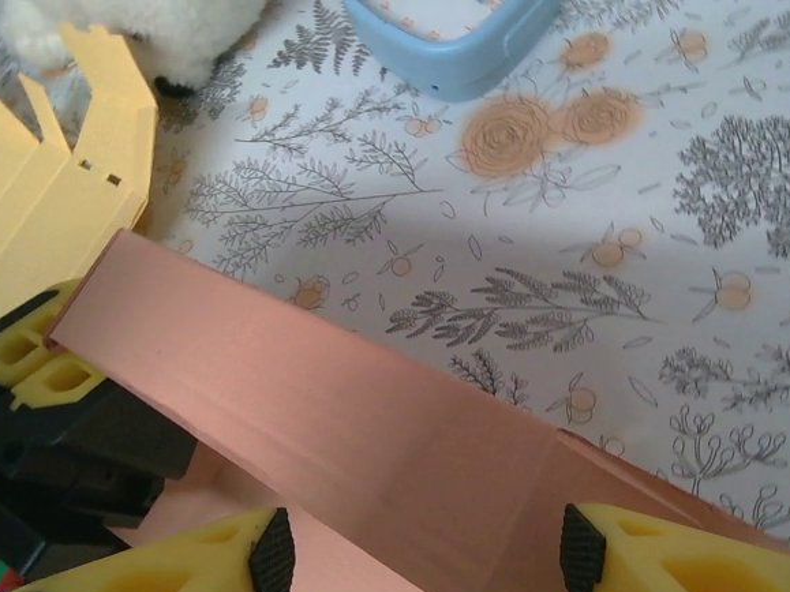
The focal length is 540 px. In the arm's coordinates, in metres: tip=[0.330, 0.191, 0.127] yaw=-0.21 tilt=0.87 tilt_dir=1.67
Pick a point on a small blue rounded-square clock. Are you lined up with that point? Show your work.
Small blue rounded-square clock: at (452, 48)
Going straight down, the gripper lands at: (446, 530)
Error right in the image ≈ -0.009 m
Error up in the image ≈ 0.193 m
Image right, in the arm's axes = (cos(yaw), sin(yaw)) = (cos(-0.21), sin(-0.21)) = (0.978, -0.208)
Image up, in the arm's axes = (-sin(yaw), cos(yaw)) = (0.208, 0.978)
Move = error right × image right + error up × image up = -0.009 × (0.978, -0.208) + 0.193 × (0.208, 0.978) = (0.031, 0.191) m
New position = tip + move = (0.330, 0.191) + (0.031, 0.191) = (0.361, 0.382) m
Distance to move = √(0.031² + 0.191²) = 0.193 m
Lined up (within 0.02 m)? 0.193 ≥ 0.02, so no
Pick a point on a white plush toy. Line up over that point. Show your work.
White plush toy: at (179, 34)
Going straight down, the gripper lands at: (446, 530)
Error right in the image ≈ -0.160 m
Error up in the image ≈ 0.254 m
Image right, in the arm's axes = (cos(yaw), sin(yaw)) = (cos(-0.21), sin(-0.21)) = (0.978, -0.208)
Image up, in the arm's axes = (-sin(yaw), cos(yaw)) = (0.208, 0.978)
Move = error right × image right + error up × image up = -0.160 × (0.978, -0.208) + 0.254 × (0.208, 0.978) = (-0.104, 0.282) m
New position = tip + move = (0.330, 0.191) + (-0.104, 0.282) = (0.226, 0.473) m
Distance to move = √((-0.104)² + 0.282²) = 0.301 m
Lined up to begin with (within 0.02 m)? 0.301 ≥ 0.02, so no
